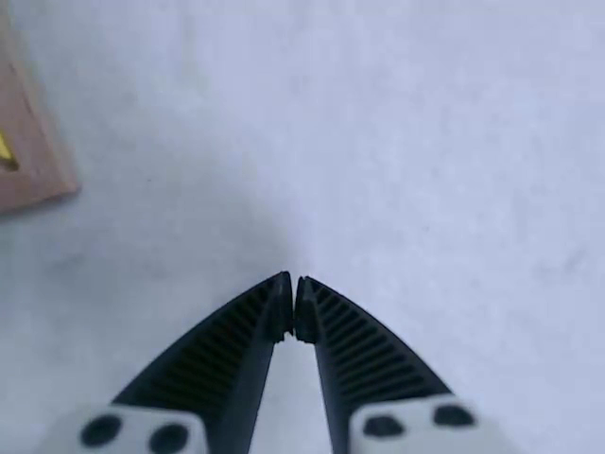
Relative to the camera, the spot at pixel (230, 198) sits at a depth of 121 millimeters.
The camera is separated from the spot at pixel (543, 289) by 131 millimeters.
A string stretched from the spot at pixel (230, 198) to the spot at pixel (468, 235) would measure 70 millimeters.
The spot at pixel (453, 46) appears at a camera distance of 110 millimeters.
